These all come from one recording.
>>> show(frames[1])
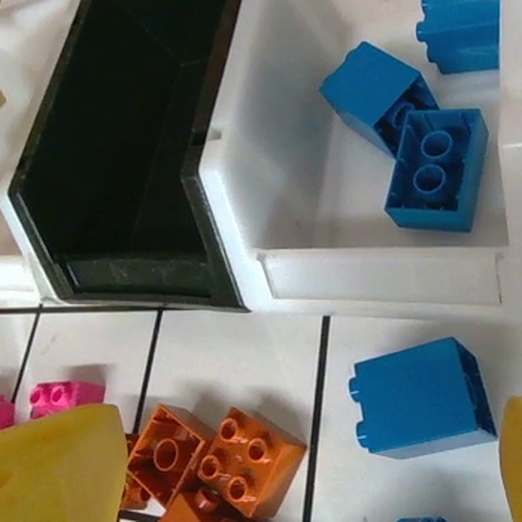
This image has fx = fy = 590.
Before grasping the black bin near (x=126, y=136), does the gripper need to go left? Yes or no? Yes
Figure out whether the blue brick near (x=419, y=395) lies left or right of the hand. right
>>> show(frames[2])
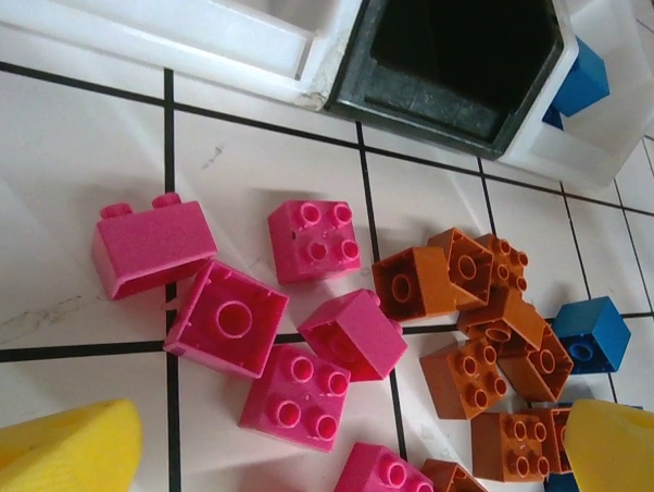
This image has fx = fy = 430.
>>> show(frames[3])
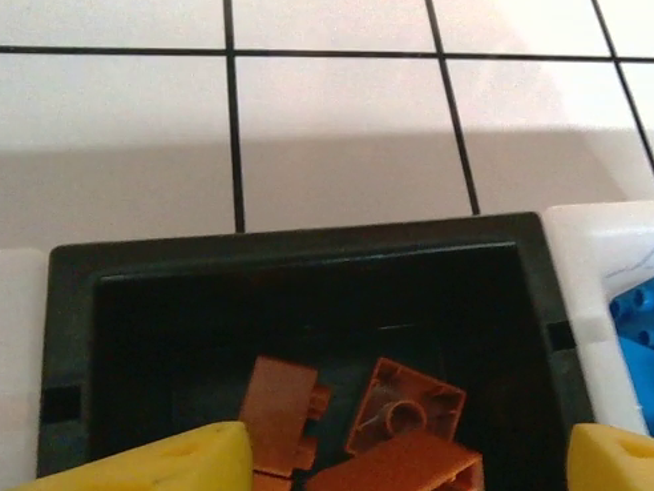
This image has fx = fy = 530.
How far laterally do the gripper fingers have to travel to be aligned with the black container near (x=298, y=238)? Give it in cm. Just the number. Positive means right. -2.6
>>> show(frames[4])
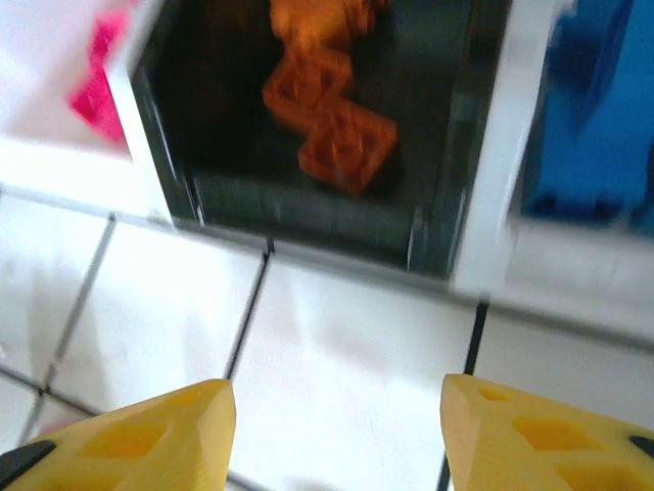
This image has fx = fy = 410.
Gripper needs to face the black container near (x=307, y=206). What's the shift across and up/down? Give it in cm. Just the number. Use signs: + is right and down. (-1.0, -2.0)
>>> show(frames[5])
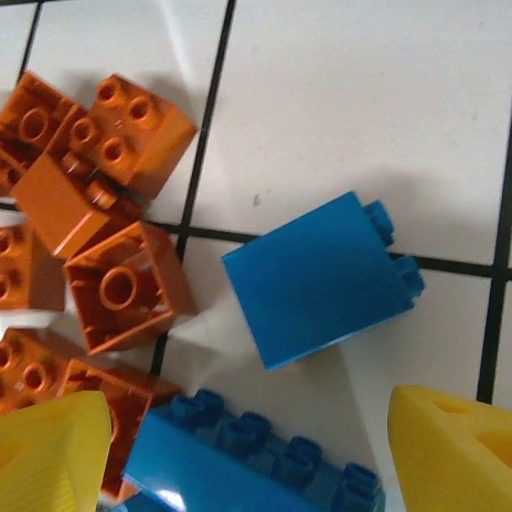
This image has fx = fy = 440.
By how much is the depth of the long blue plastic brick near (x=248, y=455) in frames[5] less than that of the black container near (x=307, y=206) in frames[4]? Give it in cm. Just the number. 3.9
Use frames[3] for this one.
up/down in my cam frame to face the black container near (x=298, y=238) up
